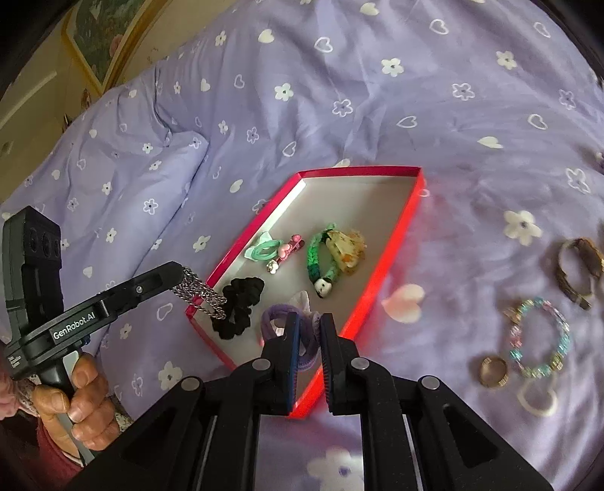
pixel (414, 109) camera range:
31.4 cm.
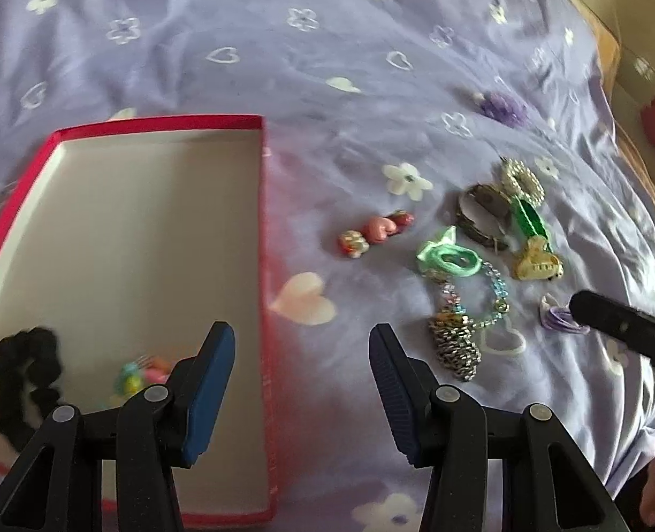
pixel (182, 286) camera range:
19.2 cm.
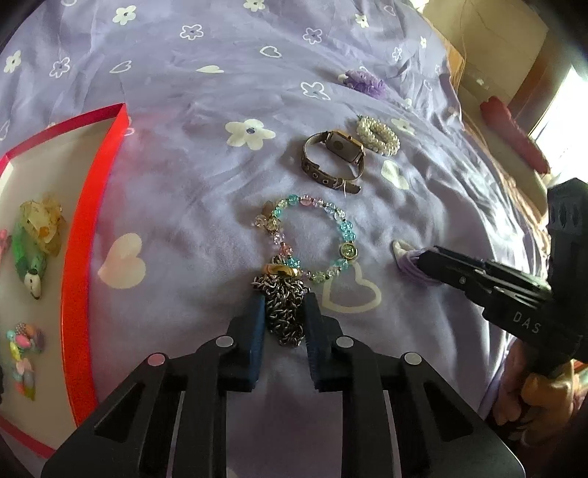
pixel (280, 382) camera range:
9.5 cm.
